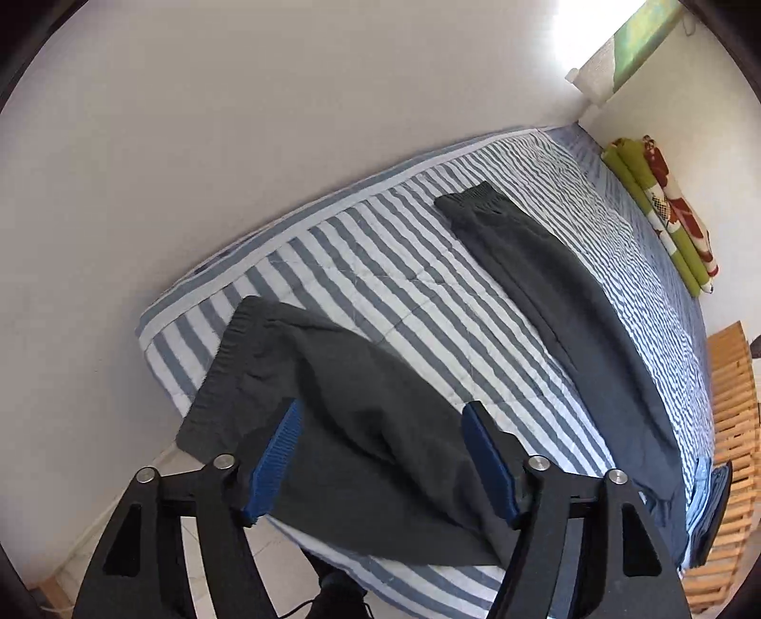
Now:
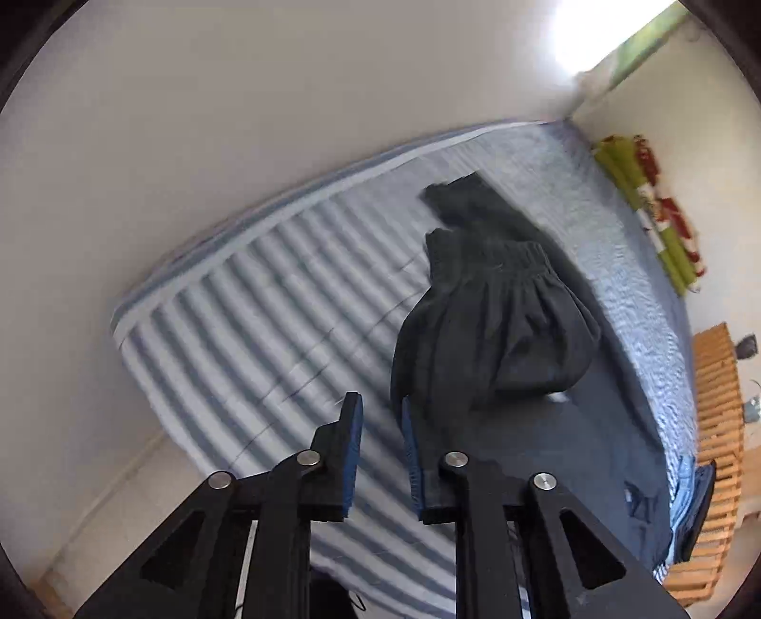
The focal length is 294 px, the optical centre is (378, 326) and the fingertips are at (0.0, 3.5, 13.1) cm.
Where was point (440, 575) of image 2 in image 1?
[455, 576]
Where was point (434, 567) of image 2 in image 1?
[449, 568]
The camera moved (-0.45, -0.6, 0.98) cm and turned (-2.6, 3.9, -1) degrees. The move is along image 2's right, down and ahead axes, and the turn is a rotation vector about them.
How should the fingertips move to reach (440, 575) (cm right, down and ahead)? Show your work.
Match in image 1: (455, 576)
Lens distortion: too large to triangulate
Depth by eye ≈ 14.4 cm
Right of the camera ≈ 4.2 cm
Down from the camera ≈ 17.1 cm
From the fingertips = (right, down, depth) - fingertips = (4.2, 17.1, 14.4) - (0.0, 3.5, 13.1) = (4.2, 13.6, 1.3) cm
Would the fingertips close on that exact spot? no
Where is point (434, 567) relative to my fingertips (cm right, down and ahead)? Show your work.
Match in image 1: (449, 568)
Lens distortion: too large to triangulate
Depth by eye ≈ 14.6 cm
Right of the camera ≈ 3.8 cm
Down from the camera ≈ 16.3 cm
From the fingertips = (right, down, depth) - fingertips = (3.8, 16.3, 14.6) - (0.0, 3.5, 13.1) = (3.8, 12.8, 1.5) cm
Would the fingertips close on that exact spot? no
